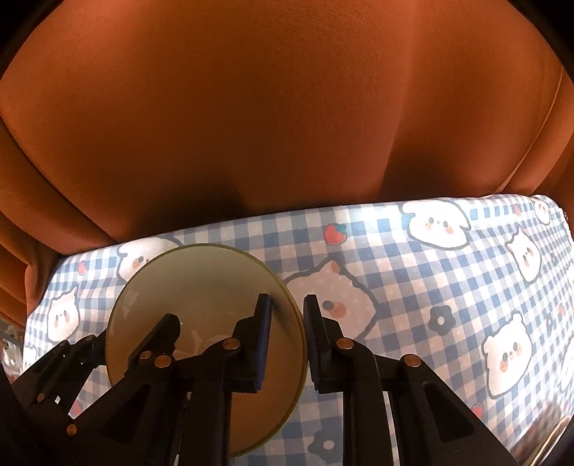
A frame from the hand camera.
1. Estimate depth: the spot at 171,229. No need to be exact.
24 centimeters
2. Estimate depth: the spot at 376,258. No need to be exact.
20 centimeters
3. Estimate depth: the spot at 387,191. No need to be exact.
23 centimeters
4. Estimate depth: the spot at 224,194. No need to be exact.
21 centimeters
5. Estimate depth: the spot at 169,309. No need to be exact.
14 centimeters
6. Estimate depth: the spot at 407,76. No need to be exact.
11 centimeters
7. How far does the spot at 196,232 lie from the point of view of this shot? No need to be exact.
23 centimeters
